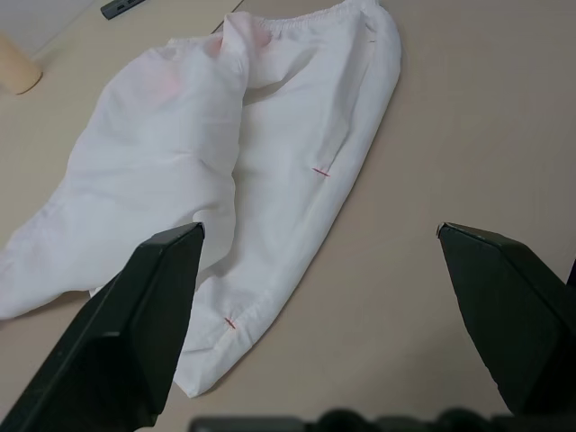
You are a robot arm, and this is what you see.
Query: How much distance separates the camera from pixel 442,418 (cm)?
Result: 5.1 cm
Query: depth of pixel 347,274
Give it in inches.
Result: 7.3 in
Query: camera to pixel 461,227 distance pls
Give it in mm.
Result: 94 mm
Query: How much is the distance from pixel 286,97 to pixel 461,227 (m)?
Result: 0.203 m
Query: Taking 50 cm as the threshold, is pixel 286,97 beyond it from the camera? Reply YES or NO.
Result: NO
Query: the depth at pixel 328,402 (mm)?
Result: 157 mm
